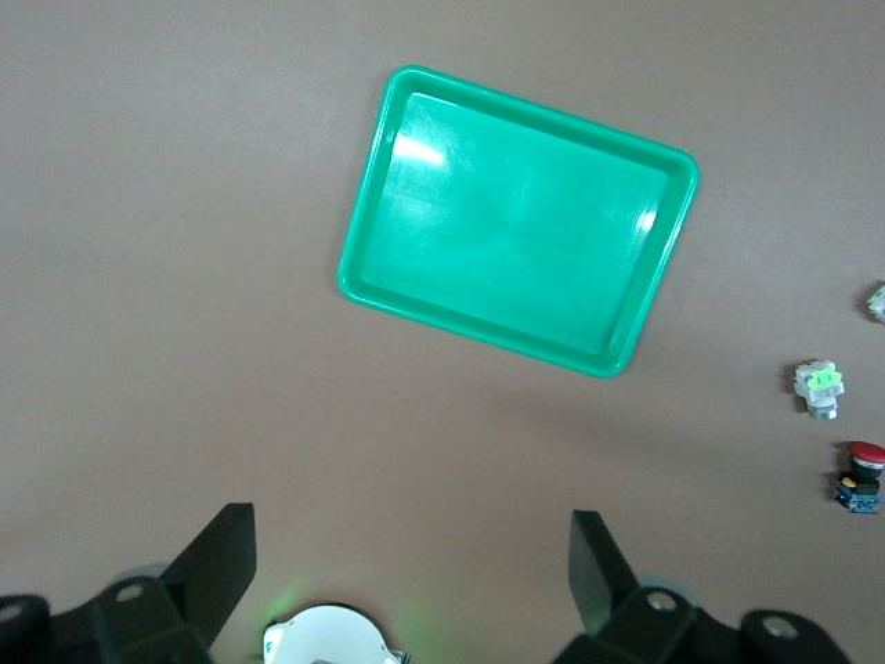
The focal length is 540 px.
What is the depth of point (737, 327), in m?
0.606
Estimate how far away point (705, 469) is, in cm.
64.6
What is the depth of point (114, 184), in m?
0.596
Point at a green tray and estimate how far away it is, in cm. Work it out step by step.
Position in the image: (517, 220)
Endpoints: (362, 176), (664, 273)
Apparent size = √((664 - 362)² + (273 - 176)²) = 317 px
True size ≈ 33.8 cm
Distance from the camera = focal length × true size / apparent size = 540 × 33.8 / 317 = 57.6 cm
